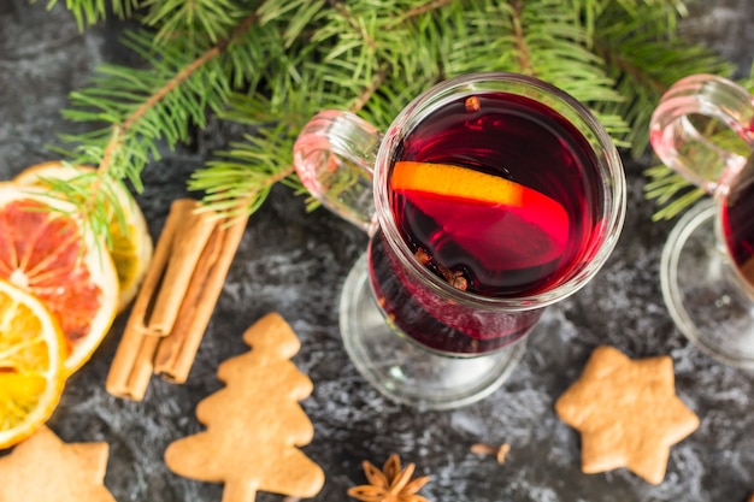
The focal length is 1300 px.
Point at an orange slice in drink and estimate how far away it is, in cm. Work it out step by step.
Position in the image: (487, 213)
Endpoints: (393, 172), (565, 248)
Size in pixels = √((565 − 393)² + (248 − 172)²) = 188 px
Physical size ≈ 6.0 cm
Depth = focal length × physical size / size in pixels = 1300 × 6.0 / 188 = 41.5 cm
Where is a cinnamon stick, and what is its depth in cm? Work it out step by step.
Position in the image: (141, 309)
Endpoints: (119, 396), (182, 199)
Size in pixels = √((182 − 119)² + (396 − 199)²) = 207 px
Physical size ≈ 8.3 cm
Depth = focal length × physical size / size in pixels = 1300 × 8.3 / 207 = 52.1 cm
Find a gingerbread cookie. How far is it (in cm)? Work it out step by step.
Position in the image: (626, 413)
Endpoints: (587, 362), (666, 466)
Size in pixels = √((666 − 587)² + (466 − 362)²) = 131 px
Physical size ≈ 5.2 cm
Depth = focal length × physical size / size in pixels = 1300 × 5.2 / 131 = 51.6 cm
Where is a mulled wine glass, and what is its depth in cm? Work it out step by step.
Position in the image: (463, 226)
Endpoints: (376, 385), (542, 82)
Size in pixels = √((542 − 376)² + (385 − 82)²) = 345 px
Physical size ≈ 11.2 cm
Depth = focal length × physical size / size in pixels = 1300 × 11.2 / 345 = 42.2 cm
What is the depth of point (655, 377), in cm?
52.0
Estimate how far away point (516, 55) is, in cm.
46.5
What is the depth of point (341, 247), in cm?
53.3
